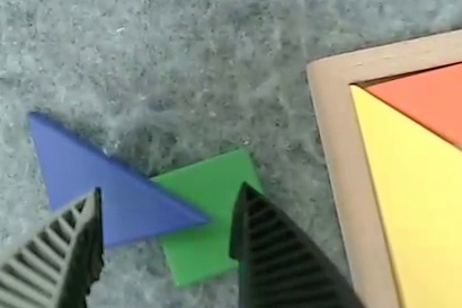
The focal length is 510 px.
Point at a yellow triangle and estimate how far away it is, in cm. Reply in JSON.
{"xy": [449, 210], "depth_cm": 16.3}
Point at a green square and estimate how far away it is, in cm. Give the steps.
Pixel: (209, 184)
Endpoints: (193, 163), (228, 268)
Size in the image = sqrt((228 - 193)^2 + (268 - 163)^2) = 111 px
Real size ≈ 3.4 cm
Depth = focal length * real size / size in the image = 510 * 3.4 / 111 = 15.6 cm
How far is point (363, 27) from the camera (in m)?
0.176
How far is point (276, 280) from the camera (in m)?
0.096
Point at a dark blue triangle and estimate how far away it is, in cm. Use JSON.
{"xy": [139, 210], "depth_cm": 15.3}
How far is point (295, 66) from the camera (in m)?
0.175
